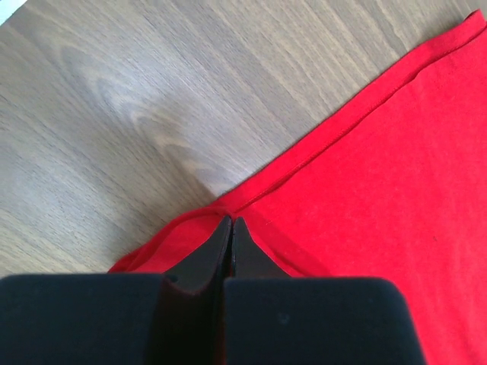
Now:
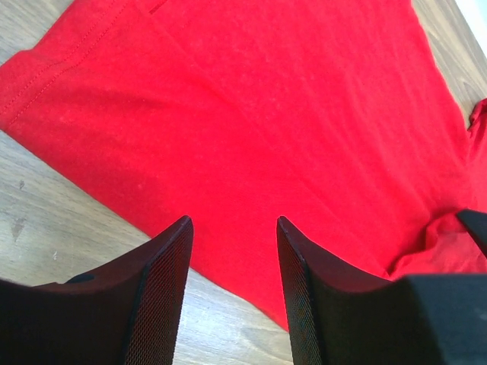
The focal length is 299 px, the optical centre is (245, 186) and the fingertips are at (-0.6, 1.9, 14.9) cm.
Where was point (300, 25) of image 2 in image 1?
[420, 191]
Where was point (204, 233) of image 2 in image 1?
out of view
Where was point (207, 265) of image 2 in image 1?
out of view
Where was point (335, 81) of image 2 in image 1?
[441, 247]
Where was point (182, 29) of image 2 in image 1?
[301, 199]
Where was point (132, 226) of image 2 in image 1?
out of view
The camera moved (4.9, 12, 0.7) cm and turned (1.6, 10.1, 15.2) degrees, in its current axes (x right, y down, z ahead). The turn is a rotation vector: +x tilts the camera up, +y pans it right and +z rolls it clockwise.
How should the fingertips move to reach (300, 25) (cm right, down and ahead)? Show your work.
Same point in image 1: (420, 191)
Lens distortion: small
Corrected for the turn = (420, 191) rotated by (-1.6, -10.1, -15.2) degrees = (352, 163)
Shift in y = 163 - 25 = 138 px
Pixels from centre = 163 - 186 = -23 px
Depth = (focal length × move down - pixels from centre × move ahead) / shift = (299 × 12 - (-23) × 0.7) / 138 = (3588 - (-16.1)) / 138 = 3604.1 / 138 = 26.1 cm
Right of the camera = (x - centre x) × depth / focal length = (300 - 245) × 26.1 / 299 = 4.8 cm
Down from the camera = (y - centre y) × depth / focal length = (25 - 186) × 26.1 / 299 = -14.1 cm
Offset = (right, down, depth) - fingertips = (4.8, -14.1, 26.1) - (-0.6, 1.9, 14.9) = (5.4, -16.0, 11.2) cm
Would closing now pinch that exact spot? no
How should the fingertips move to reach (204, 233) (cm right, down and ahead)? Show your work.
Same point in image 1: out of view, so can't triangulate
Depth ≈ 22.4 cm
Right of the camera = (x - centre x) × depth / focal length = (204 - 245) × 22.4 / 299 = -3.1 cm
Down from the camera = (y - centre y) × depth / focal length = (233 - 186) × 22.4 / 299 = 3.5 cm
Offset = (right, down, depth) - fingertips = (-3.1, 3.5, 22.4) - (-0.6, 1.9, 14.9) = (-2.5, 1.6, 7.5) cm
Would closing now pinch that exact spot? no
